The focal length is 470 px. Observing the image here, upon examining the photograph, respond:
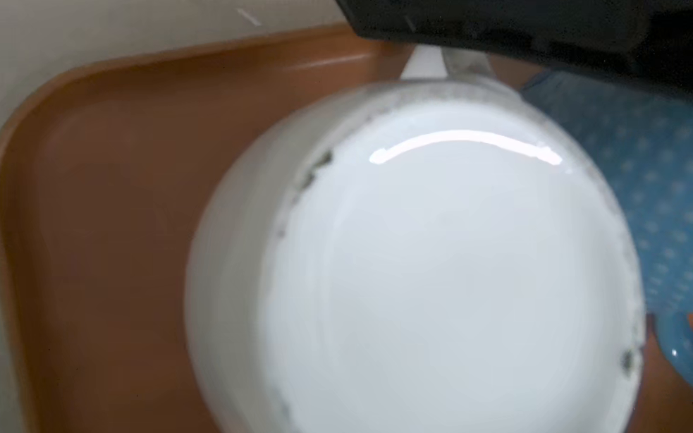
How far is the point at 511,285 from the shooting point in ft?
0.220

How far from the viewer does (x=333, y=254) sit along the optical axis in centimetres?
6.1

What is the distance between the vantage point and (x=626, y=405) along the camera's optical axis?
2.74 inches

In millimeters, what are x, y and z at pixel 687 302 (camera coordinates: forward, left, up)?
(112, -83, -20)

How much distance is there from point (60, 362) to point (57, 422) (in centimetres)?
1.5

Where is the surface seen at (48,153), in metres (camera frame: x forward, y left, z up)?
(0.145, 0.088, 0.018)

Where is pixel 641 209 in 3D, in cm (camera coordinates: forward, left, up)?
(10.2, -6.6, 0.2)

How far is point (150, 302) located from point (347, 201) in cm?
10.7

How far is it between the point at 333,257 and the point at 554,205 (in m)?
0.033

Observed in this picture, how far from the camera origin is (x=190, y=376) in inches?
5.83

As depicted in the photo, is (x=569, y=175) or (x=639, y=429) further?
(x=639, y=429)

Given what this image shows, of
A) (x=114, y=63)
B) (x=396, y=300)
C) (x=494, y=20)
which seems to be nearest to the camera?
(x=396, y=300)

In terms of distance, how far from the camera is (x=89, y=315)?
0.473 ft

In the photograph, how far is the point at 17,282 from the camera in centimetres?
13.5

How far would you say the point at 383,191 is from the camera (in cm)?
6.2

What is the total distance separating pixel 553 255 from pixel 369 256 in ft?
0.092

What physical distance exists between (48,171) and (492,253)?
13.5 cm

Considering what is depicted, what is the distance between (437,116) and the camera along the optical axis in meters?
0.063

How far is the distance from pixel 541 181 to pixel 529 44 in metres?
0.031

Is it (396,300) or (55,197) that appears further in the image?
(55,197)

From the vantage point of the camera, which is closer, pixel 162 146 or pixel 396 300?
pixel 396 300

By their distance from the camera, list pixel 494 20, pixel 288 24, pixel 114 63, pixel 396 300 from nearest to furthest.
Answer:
pixel 396 300, pixel 494 20, pixel 114 63, pixel 288 24

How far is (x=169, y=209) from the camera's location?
151 millimetres
